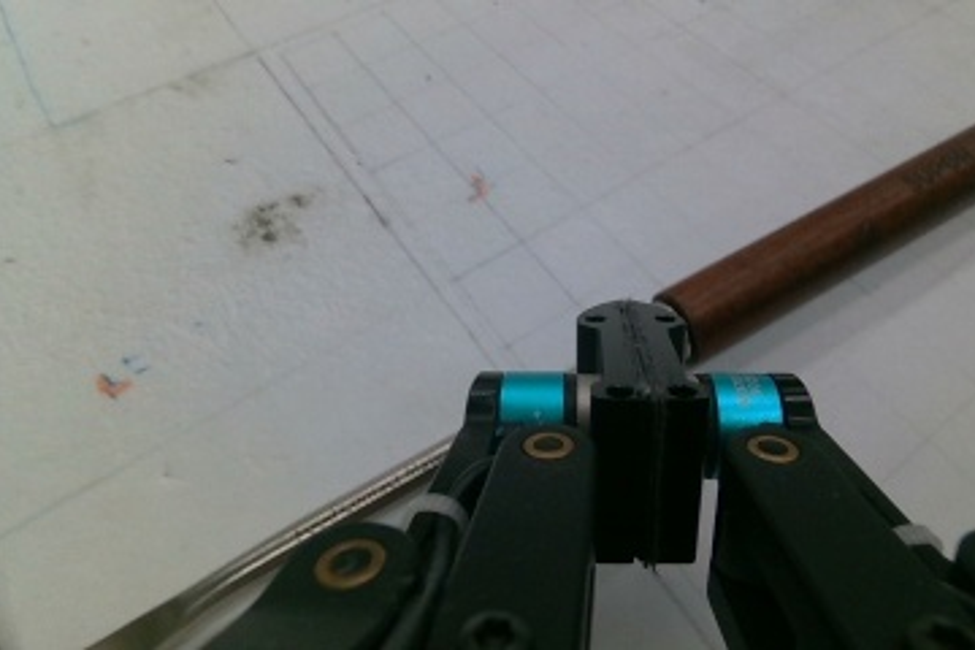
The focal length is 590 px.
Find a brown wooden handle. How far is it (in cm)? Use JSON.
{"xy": [762, 280], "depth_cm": 13.3}
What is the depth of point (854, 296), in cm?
14.3
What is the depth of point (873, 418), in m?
0.126
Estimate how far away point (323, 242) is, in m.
0.154
